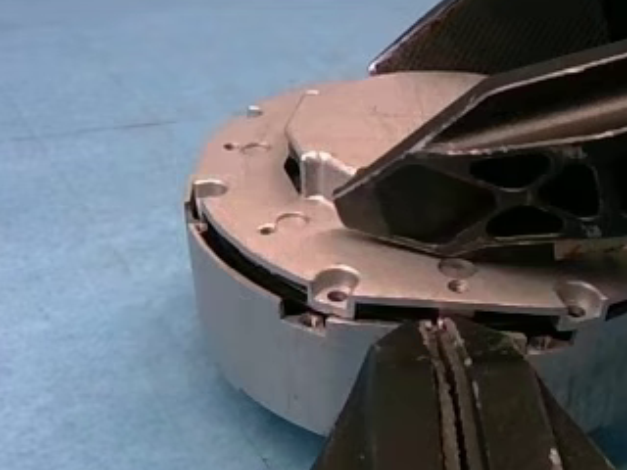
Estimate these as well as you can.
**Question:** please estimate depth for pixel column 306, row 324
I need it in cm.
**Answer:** That's 11.1 cm.

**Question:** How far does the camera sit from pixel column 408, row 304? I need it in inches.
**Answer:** I'd say 4.0 in.

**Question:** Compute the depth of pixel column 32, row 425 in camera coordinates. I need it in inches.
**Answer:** I'd say 5.4 in.

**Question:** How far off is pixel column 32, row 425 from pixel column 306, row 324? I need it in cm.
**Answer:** I'd say 5.9 cm.

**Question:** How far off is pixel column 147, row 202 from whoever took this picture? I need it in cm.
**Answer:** 20.5 cm or so.

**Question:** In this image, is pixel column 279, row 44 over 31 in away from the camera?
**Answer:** nope

